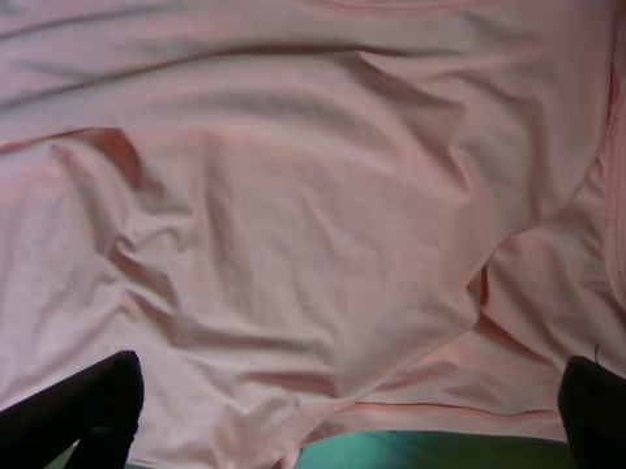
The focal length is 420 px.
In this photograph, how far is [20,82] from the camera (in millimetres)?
364

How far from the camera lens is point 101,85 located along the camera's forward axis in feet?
1.120

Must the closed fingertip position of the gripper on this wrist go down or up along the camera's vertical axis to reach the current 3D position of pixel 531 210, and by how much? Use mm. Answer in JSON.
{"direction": "up", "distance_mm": 50}

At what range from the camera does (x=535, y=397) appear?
0.274 meters

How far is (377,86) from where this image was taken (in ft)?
0.909

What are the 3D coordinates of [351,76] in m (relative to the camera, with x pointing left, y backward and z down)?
(-0.026, -0.281, -0.106)

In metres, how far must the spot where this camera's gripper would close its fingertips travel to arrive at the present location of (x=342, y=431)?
0.255

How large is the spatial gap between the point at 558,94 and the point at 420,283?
148 millimetres

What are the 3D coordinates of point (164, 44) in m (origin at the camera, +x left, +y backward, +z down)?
(0.108, -0.319, -0.139)

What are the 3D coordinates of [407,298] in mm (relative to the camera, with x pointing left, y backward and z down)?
(-67, -292, 45)

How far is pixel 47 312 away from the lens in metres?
0.399

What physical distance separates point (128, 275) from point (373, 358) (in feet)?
0.695

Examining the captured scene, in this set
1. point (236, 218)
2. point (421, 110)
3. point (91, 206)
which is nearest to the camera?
point (421, 110)

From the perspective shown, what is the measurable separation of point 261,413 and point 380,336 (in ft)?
0.403

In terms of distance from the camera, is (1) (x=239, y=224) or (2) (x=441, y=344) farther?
(1) (x=239, y=224)

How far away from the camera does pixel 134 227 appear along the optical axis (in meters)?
0.354

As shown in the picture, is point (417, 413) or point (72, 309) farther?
point (72, 309)

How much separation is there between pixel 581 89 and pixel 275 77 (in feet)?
0.645

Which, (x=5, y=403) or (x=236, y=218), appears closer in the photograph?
(x=236, y=218)

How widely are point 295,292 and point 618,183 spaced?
0.744 feet

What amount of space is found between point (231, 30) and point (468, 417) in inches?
12.63

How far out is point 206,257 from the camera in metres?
0.339

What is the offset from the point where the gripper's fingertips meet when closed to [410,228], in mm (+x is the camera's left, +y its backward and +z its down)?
(-58, -191, -38)

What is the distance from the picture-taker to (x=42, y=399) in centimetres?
7.4

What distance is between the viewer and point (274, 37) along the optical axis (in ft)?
0.961

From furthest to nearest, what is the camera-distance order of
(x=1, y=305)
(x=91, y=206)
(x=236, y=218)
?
1. (x=1, y=305)
2. (x=91, y=206)
3. (x=236, y=218)

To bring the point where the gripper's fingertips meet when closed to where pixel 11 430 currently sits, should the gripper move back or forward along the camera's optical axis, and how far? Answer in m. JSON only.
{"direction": "back", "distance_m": 0.029}
